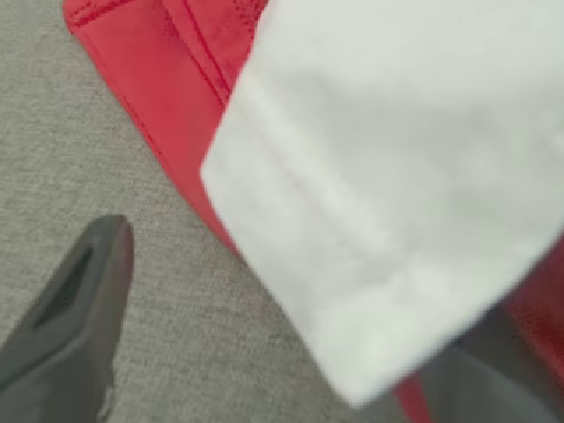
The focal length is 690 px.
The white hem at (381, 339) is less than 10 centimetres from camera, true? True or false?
true
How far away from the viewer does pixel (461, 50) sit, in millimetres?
87 millimetres
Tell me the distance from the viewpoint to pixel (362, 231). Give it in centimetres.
9.0 centimetres
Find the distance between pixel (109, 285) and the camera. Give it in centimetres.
9.4 centimetres
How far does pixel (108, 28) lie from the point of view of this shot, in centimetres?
22.1 centimetres
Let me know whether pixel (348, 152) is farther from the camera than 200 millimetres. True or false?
false
